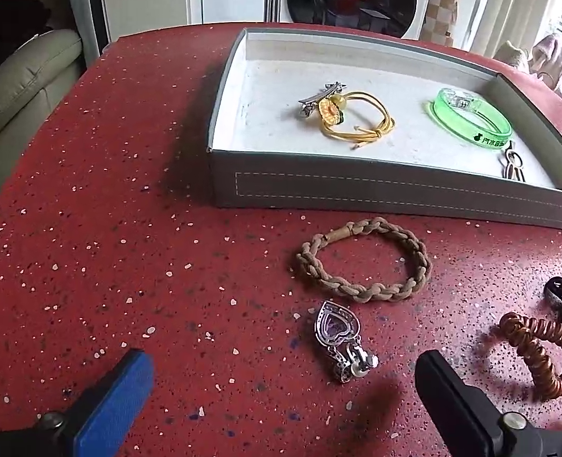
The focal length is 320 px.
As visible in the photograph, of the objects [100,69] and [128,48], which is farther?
[128,48]

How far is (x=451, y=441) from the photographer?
2.75 inches

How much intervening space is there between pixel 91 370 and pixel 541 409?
209 mm

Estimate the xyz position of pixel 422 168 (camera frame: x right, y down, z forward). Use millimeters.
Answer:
(67, -30, 143)

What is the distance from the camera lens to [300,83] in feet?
0.854

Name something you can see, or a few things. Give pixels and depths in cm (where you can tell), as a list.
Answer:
- flower (354, 120): 22.3 cm
- green bangle (472, 115)
- red speckled table (122, 268): 14.3 cm
- small metal clip (513, 165): 20.5 cm

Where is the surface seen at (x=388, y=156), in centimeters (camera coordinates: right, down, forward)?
(6.9, -4.7, 19.8)

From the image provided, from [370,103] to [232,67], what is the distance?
0.367 feet

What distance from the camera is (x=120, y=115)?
23.3cm

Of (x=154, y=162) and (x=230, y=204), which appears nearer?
(x=230, y=204)

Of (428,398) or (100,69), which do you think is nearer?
(428,398)

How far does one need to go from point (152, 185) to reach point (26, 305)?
0.100 meters

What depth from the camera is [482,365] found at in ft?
0.385

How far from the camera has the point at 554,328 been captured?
11.3cm

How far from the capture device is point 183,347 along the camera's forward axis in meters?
0.121

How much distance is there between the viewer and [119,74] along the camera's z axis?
292mm

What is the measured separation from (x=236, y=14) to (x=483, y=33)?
97.0cm

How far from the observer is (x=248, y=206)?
0.544ft
